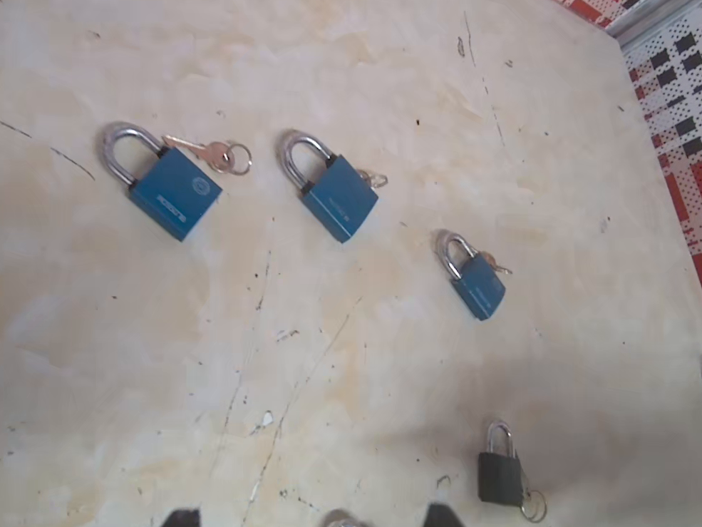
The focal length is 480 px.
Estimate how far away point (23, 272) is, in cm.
21.7
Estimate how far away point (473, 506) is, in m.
0.310
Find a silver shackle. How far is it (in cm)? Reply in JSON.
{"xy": [117, 129], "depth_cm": 25.2}
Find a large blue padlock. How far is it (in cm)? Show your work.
Pixel: (340, 197)
Edge pixels: (281, 163), (368, 213)
Size in pixels = sqrt((368 - 281)**2 + (213 - 163)**2) = 100 px
Physical size ~ 6.4 cm
Depth = focal length * physical size / size in pixels = 480 * 6.4 / 100 = 30.7 cm
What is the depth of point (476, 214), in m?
0.405
